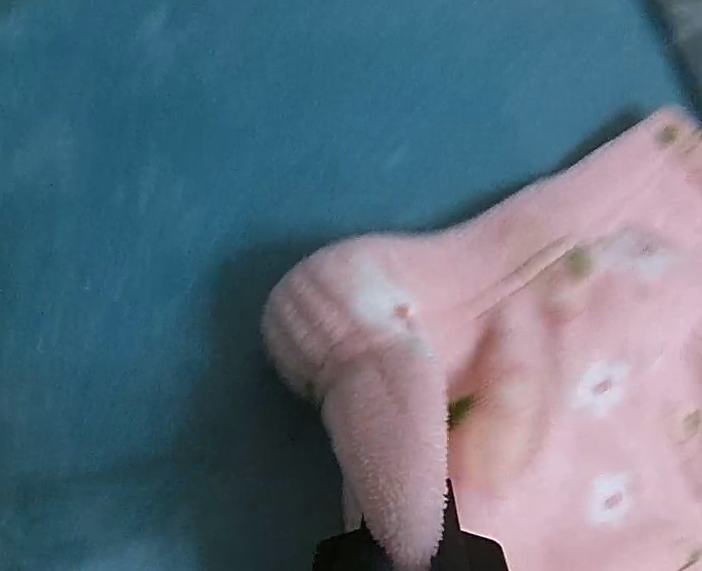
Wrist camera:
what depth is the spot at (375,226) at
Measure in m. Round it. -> Its depth is about 0.19 m.
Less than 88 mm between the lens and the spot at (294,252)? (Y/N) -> N
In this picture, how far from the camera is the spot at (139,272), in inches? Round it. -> Roughly 6 in.
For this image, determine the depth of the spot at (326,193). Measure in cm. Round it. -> Somewhere near 18 cm.
